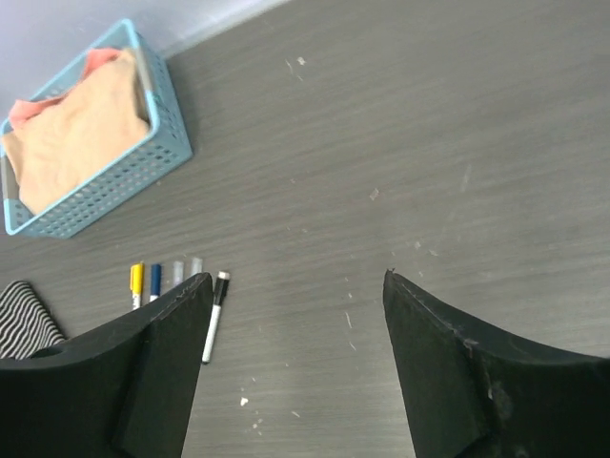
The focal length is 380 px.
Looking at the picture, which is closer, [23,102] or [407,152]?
[407,152]

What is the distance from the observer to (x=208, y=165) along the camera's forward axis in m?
0.508

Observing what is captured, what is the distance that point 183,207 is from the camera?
0.512 m

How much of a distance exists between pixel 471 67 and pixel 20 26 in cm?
62.7

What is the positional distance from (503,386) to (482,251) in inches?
12.51

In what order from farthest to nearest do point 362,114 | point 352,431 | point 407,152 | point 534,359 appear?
point 362,114
point 407,152
point 352,431
point 534,359

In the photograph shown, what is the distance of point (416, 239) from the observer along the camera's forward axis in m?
0.375

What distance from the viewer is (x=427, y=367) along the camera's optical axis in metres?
0.099

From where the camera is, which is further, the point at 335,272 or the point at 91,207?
the point at 91,207

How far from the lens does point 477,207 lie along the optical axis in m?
0.357

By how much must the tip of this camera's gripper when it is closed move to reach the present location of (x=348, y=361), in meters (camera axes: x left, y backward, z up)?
(-0.051, -0.230, -0.112)

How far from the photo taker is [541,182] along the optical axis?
339mm

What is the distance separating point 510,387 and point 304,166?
401 millimetres

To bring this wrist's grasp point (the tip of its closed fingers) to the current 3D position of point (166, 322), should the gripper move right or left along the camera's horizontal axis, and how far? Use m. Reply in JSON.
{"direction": "left", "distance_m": 0.034}

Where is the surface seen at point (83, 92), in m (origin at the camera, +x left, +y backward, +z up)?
(0.311, -0.532, 0.203)

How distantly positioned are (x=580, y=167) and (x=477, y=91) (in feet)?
0.399

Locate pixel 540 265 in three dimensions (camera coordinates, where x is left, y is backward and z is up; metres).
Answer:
(-0.212, -0.326, -0.029)

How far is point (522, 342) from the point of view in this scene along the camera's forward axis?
3.08 inches

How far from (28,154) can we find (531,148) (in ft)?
2.218

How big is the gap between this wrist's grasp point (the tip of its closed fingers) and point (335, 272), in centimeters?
25.8

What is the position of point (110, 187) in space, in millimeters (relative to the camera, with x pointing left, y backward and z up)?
(261, -511, 63)

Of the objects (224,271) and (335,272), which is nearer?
(335,272)

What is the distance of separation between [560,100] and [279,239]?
0.312m

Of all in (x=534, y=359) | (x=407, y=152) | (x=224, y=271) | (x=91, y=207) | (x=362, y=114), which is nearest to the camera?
(x=534, y=359)

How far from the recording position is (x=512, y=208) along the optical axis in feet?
1.131

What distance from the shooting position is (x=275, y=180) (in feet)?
1.503

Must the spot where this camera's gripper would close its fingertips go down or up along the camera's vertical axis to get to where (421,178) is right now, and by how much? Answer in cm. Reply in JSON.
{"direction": "up", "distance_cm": 7.4}
